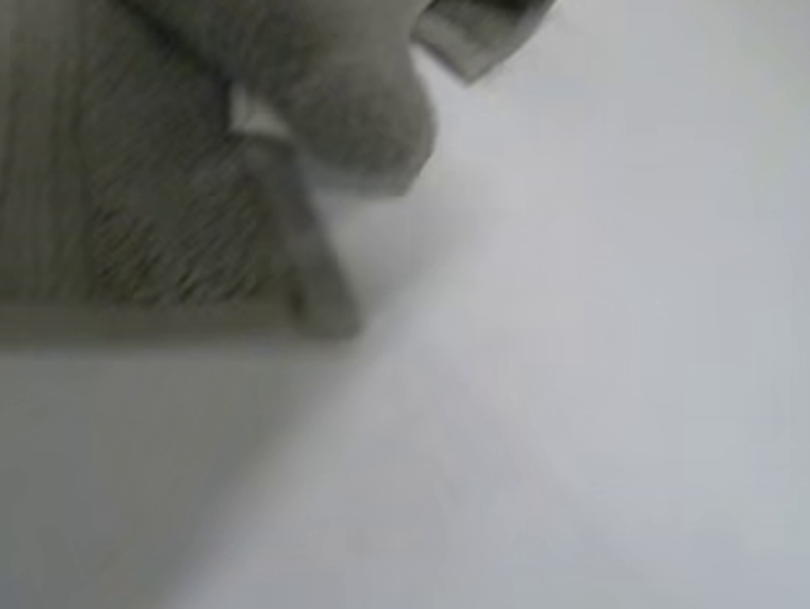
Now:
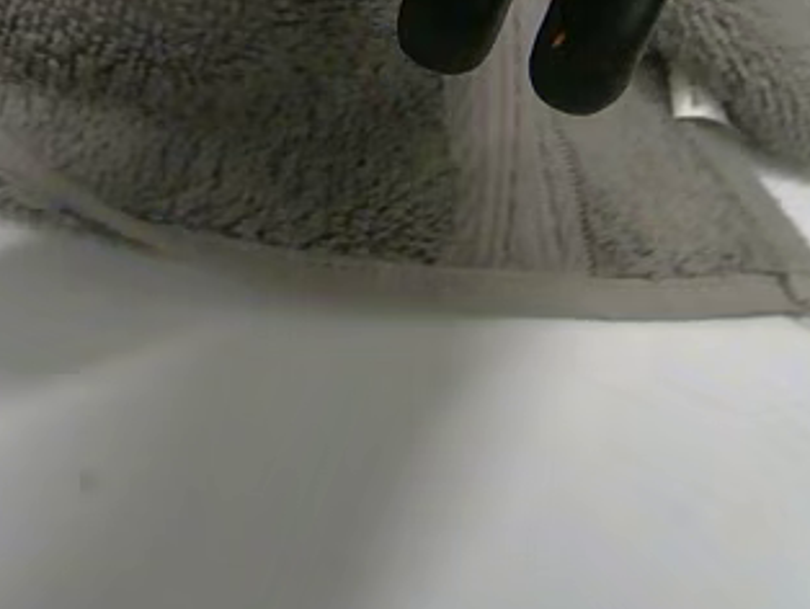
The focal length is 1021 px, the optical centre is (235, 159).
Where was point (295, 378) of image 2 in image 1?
out of view
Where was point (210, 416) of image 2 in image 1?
out of view
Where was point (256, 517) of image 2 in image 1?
out of view
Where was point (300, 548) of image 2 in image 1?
out of view
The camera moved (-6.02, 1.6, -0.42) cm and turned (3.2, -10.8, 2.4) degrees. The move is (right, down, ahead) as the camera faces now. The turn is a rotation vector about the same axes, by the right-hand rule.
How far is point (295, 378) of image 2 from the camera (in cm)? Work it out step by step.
Match in image 1: out of view, so can't triangulate
Estimated depth ≈ 16.5 cm
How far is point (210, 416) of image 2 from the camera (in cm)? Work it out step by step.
Match in image 1: out of view, so can't triangulate
Estimated depth ≈ 15.7 cm
